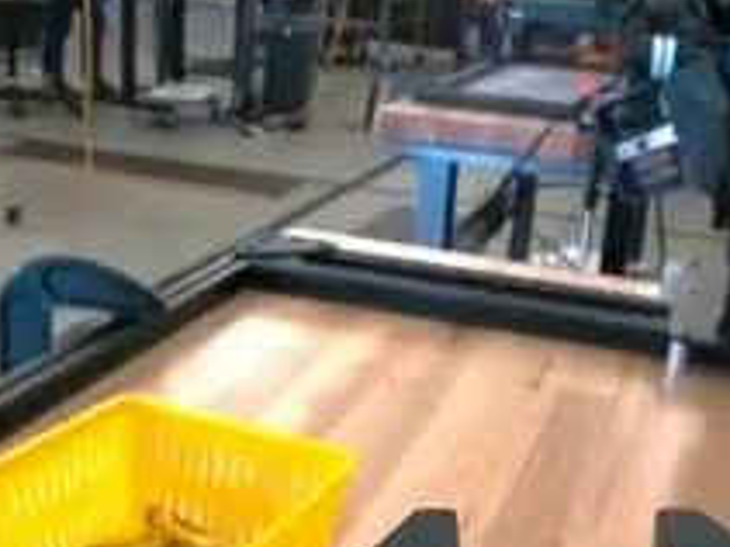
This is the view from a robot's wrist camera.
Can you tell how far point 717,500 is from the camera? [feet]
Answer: About 1.8 feet
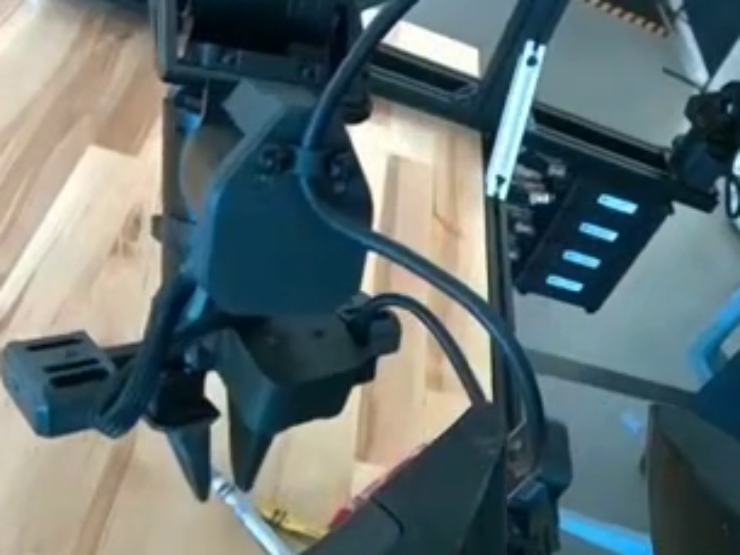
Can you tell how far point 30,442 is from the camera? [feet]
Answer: About 1.5 feet
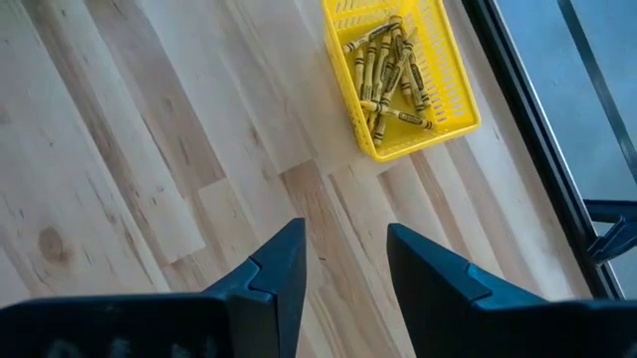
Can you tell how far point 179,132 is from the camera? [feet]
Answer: About 1.0 feet
